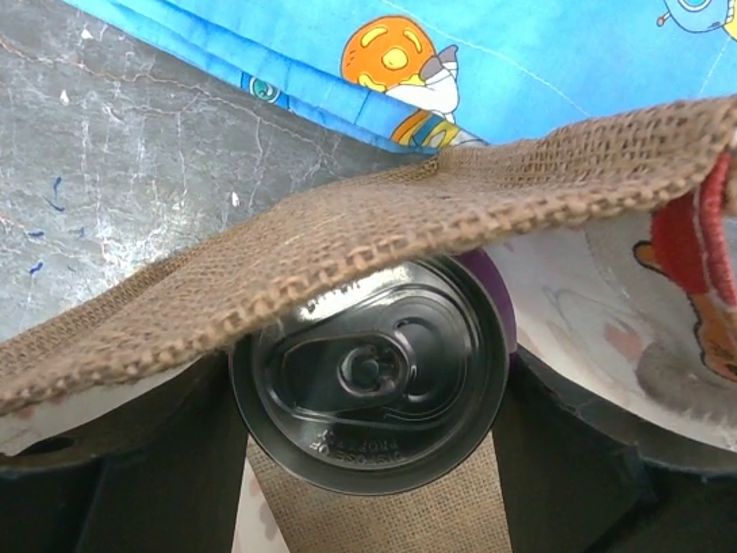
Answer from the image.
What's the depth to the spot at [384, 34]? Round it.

roughly 19 cm

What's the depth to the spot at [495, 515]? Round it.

roughly 23 cm

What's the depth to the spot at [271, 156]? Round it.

roughly 21 cm

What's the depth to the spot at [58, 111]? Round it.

roughly 20 cm

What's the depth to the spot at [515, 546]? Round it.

roughly 11 cm

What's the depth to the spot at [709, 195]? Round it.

roughly 7 cm

